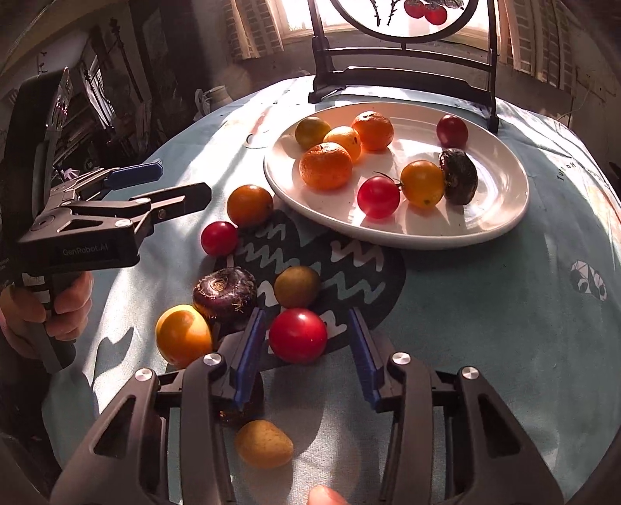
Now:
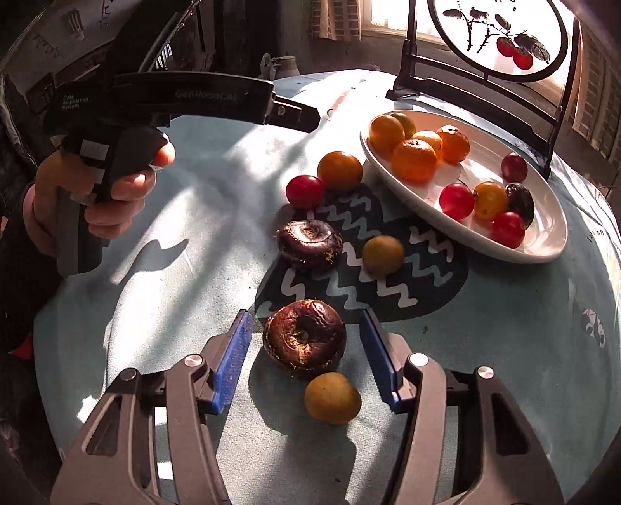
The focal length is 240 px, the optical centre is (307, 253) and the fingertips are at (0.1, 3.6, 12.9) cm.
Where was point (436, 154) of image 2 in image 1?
[348, 150]
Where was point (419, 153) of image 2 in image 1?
[324, 158]
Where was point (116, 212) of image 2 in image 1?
[70, 321]
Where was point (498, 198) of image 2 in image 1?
[430, 176]
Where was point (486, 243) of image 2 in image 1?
[413, 240]
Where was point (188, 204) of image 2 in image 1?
[131, 275]
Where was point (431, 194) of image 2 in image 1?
[352, 197]
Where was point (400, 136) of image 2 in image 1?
[305, 146]
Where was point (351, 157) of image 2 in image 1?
[256, 187]
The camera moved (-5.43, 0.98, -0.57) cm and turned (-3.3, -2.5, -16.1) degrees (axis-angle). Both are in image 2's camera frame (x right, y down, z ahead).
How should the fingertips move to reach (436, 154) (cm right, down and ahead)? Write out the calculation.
Match in image 1: (348, 150)
Lens distortion: too large to triangulate
Depth by eye: about 20.4 cm
Right of the camera: about 13.2 cm
Down from the camera: about -10.2 cm
Offset = (right, down, depth) - fingertips = (13.2, -10.2, 20.4) - (0.1, 3.6, 12.9) = (13.1, -13.8, 7.5) cm
Between the fingers? no
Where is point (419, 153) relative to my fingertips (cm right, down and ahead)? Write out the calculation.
Match in image 1: (324, 158)
Lens distortion: too large to triangulate
Depth by eye: about 17.9 cm
Right of the camera: about 9.8 cm
Down from the camera: about -8.7 cm
Offset = (right, down, depth) - fingertips = (9.8, -8.7, 17.9) - (0.1, 3.6, 12.9) = (9.7, -12.3, 5.0) cm
Between the fingers? no
